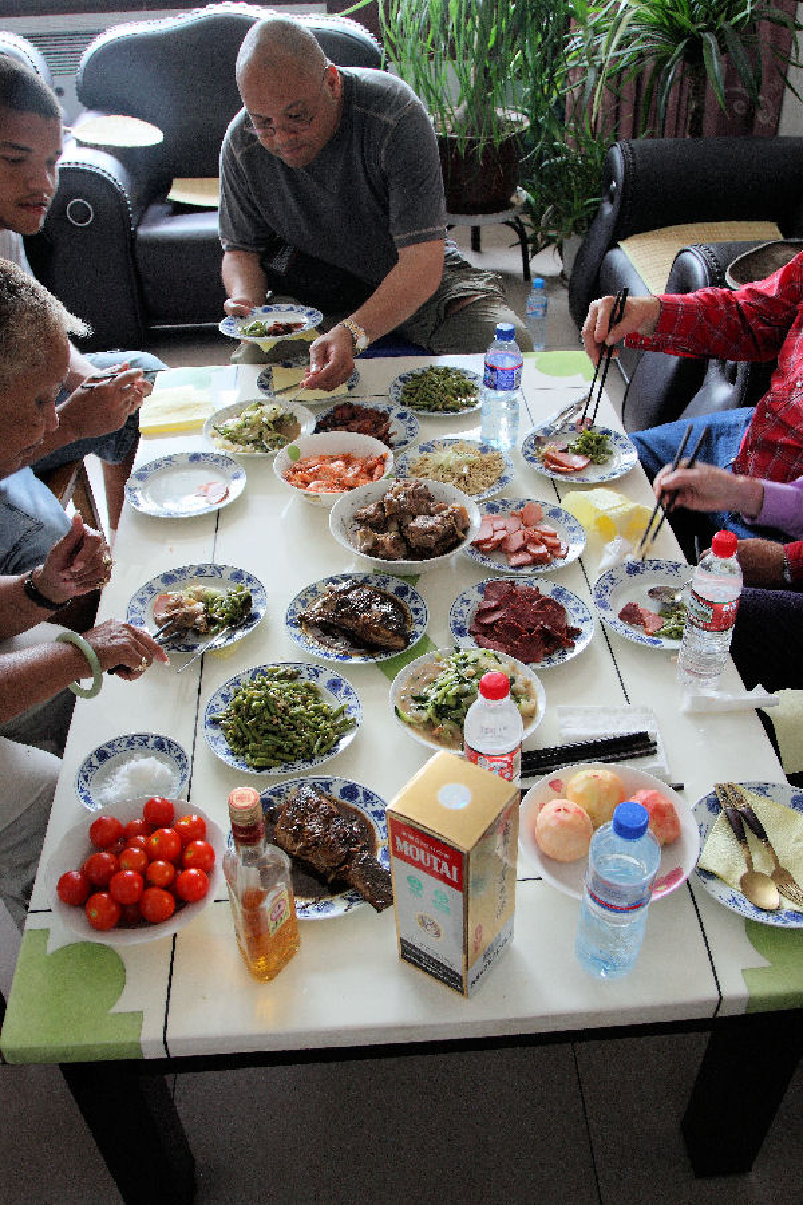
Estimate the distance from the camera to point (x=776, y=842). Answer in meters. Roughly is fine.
1.4
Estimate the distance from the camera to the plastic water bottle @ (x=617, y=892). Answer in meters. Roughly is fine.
1.3
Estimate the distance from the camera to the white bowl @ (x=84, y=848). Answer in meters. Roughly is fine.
1.4
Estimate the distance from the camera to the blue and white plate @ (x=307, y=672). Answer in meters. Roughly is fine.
1.7
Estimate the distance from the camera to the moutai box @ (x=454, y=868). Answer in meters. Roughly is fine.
1.2
